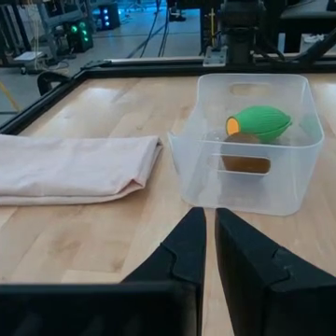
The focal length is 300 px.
Q1. Roughly how far is the tub at (248, 150) from the spot at (51, 60) in the actual scene, in millimeters? Roughly is fine.
A1. 4012

Q2. Quick check: how far is the spot at (126, 140) from the spot at (277, 287), in millimeters? Roughly is fine.
A2. 363

Q3. Do you think the tub at (248, 150) or the spot at (51, 60) is closer to the camera?
A3. tub at (248, 150)

Q4. From the camera, how far is the spot at (126, 140), in millimeters? Roughly is fine.
A4. 405

Q5. I need to know which is nearer the camera, the spot at (297, 197) or the spot at (259, 37).
A5. spot at (297, 197)

